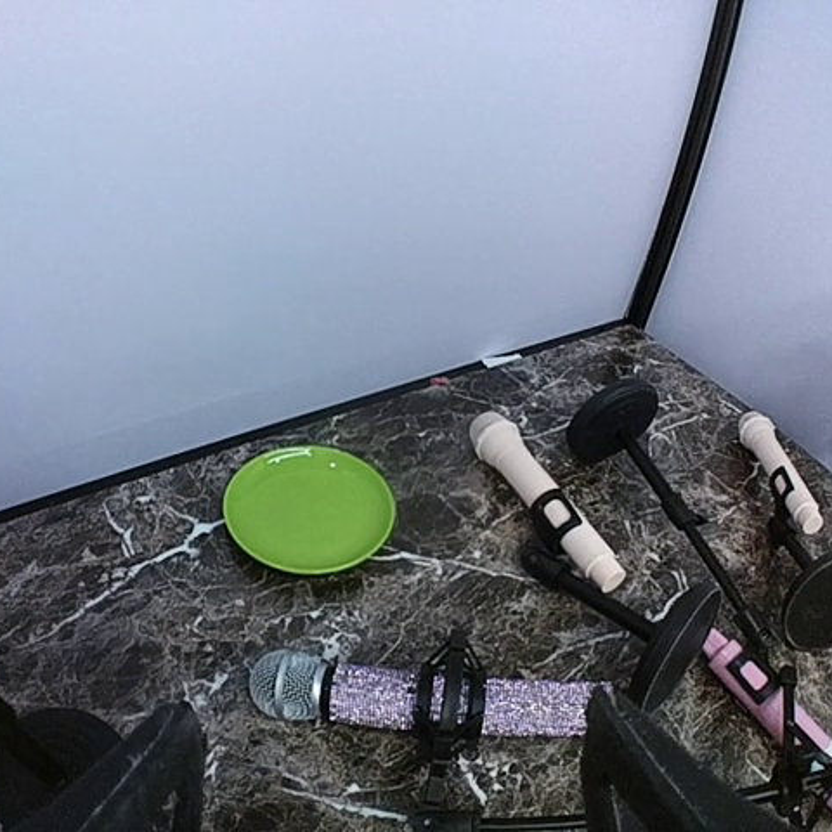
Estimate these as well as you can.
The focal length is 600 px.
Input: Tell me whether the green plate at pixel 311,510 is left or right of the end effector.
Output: Left.
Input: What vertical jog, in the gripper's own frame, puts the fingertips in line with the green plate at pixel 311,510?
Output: 0.20m down.
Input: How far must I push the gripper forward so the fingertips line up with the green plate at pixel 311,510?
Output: 0.38m.
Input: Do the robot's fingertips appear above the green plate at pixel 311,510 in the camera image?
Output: No.
